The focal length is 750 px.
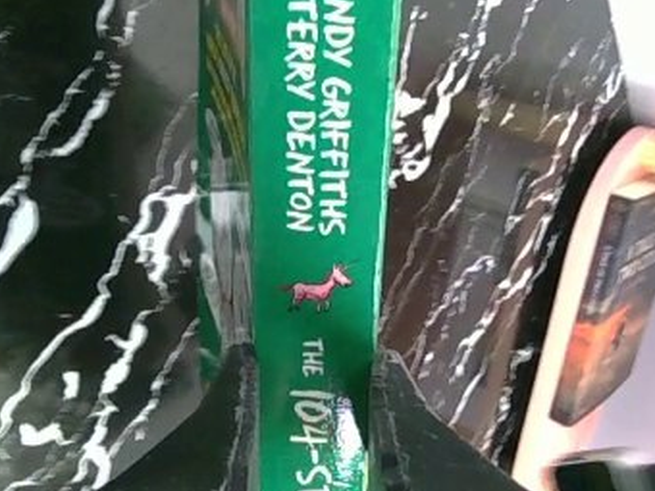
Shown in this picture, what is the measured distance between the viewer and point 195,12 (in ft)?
0.854

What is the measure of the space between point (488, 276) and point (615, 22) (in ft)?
0.701

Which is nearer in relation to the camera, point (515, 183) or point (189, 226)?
point (189, 226)

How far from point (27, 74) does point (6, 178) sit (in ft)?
0.103

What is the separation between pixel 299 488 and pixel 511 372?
51.9 cm

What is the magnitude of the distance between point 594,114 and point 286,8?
52.7 cm

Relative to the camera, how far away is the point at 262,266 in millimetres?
122

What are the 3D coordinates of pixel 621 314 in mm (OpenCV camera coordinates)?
(256, 60, 648)

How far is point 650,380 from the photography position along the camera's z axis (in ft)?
2.795

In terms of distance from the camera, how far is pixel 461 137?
43.1cm

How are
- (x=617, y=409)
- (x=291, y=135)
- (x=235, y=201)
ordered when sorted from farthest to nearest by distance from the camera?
(x=617, y=409), (x=235, y=201), (x=291, y=135)

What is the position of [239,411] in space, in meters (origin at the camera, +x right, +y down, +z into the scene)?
(-0.012, 0.024, 0.106)

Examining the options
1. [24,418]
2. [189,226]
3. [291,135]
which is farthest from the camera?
[189,226]

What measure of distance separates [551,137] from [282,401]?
17.55 inches

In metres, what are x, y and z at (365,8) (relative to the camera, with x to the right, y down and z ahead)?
(0.005, -0.033, 0.106)

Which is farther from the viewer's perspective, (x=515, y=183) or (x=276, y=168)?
(x=515, y=183)

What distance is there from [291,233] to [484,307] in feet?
1.437

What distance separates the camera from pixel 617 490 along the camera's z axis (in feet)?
1.117

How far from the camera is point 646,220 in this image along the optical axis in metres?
0.612

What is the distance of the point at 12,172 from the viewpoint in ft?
0.746

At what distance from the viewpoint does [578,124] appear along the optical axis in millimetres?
564

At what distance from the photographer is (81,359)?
10.65 inches
